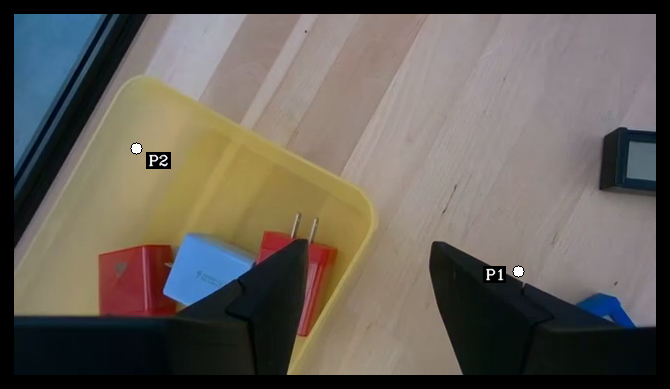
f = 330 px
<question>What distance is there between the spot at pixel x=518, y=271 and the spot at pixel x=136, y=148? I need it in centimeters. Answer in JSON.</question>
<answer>{"answer_cm": 27.0}</answer>
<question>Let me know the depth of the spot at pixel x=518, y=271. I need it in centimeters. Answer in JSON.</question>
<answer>{"answer_cm": 19.7}</answer>
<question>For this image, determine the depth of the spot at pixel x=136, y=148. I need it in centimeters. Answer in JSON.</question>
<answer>{"answer_cm": 23.2}</answer>
